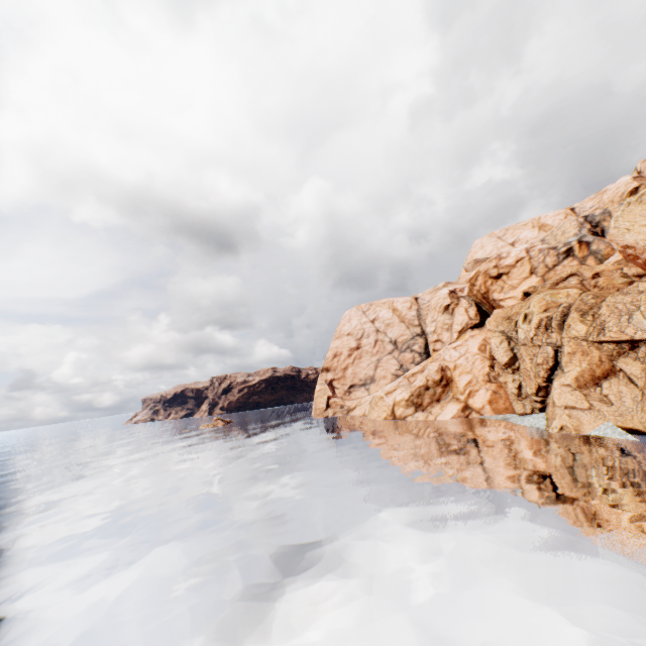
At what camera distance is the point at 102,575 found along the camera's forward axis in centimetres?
1567

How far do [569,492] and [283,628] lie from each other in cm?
1659

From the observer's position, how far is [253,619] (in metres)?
11.3

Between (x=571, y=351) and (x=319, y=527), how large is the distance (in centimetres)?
3090

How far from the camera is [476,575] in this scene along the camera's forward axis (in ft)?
39.4

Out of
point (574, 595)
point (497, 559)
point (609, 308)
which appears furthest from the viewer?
point (609, 308)

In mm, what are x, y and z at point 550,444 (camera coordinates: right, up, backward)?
(19258, -10291, -27328)

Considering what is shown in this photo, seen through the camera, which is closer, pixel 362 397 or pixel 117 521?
pixel 117 521

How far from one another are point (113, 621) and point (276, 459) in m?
23.8

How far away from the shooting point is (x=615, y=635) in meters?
8.82

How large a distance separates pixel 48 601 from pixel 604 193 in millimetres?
87526

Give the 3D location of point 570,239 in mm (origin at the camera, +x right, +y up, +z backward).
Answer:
(39462, 13261, -51438)

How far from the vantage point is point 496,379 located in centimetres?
4762

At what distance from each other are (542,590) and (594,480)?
1177cm

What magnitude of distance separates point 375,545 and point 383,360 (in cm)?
6489

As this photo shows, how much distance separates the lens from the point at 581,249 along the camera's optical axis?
4944 centimetres

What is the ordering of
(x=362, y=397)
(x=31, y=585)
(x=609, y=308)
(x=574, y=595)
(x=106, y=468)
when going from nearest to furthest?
(x=574, y=595) < (x=31, y=585) < (x=609, y=308) < (x=106, y=468) < (x=362, y=397)

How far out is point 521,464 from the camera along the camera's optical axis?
76.3ft

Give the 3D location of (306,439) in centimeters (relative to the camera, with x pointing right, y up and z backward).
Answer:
(-235, -1647, -4562)

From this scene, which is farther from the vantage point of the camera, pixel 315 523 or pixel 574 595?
pixel 315 523

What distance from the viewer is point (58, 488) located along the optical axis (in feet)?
118

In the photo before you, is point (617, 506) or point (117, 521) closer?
point (617, 506)

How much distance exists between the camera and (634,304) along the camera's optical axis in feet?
109
